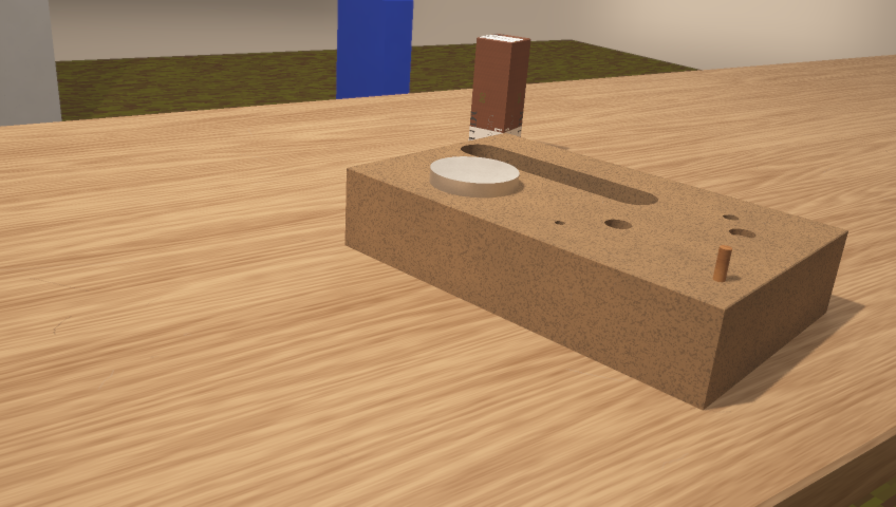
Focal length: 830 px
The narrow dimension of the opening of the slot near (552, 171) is 2.6 centimetres.
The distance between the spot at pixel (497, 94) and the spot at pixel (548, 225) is 25.1 centimetres.
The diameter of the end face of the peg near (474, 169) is 4.7 centimetres.
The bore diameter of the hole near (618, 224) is 1.3 centimetres.
